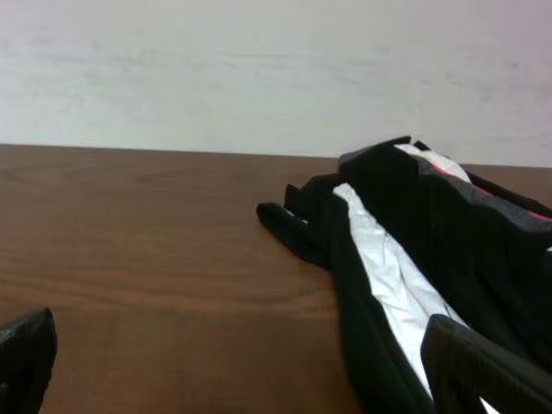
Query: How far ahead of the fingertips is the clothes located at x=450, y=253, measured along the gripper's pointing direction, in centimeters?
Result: 23.6 cm.
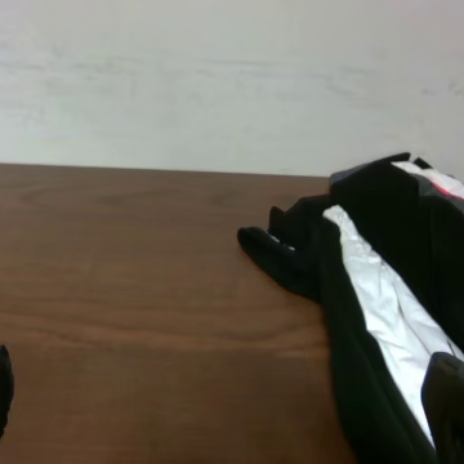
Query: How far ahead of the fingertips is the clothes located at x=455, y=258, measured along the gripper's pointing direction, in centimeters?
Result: 26.6 cm.
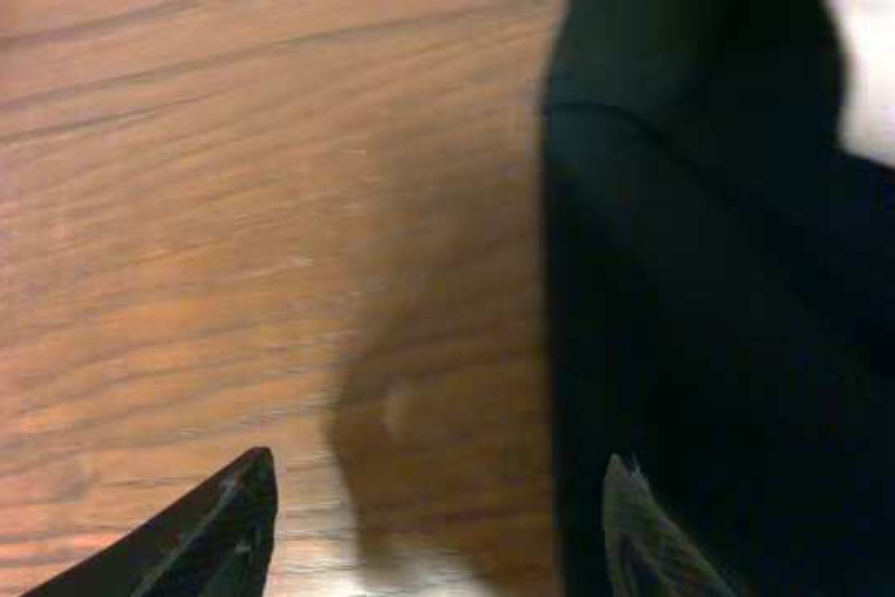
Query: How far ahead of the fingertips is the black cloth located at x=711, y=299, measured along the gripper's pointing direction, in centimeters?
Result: 2.0 cm.
